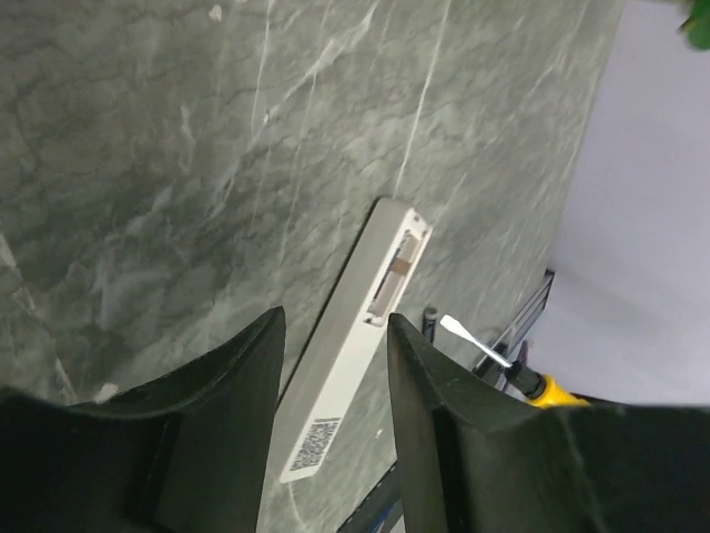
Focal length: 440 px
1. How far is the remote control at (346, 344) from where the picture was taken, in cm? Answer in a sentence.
Along the camera's viewing axis, the remote control at (346, 344) is 20.9 cm out.
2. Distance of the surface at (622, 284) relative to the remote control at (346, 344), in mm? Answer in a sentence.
As the crow flies, the remote control at (346, 344) to the surface at (622, 284) is 575 mm.
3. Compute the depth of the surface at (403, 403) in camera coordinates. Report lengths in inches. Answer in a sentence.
The camera is separated from the surface at (403, 403) by 3.9 in.
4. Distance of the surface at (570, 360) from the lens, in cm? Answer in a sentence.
From the lens, the surface at (570, 360) is about 73.8 cm away.
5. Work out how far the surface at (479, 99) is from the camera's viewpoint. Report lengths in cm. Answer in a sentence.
From the viewpoint of this photo, the surface at (479, 99) is 27.4 cm away.
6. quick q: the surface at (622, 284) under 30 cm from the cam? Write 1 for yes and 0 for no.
0
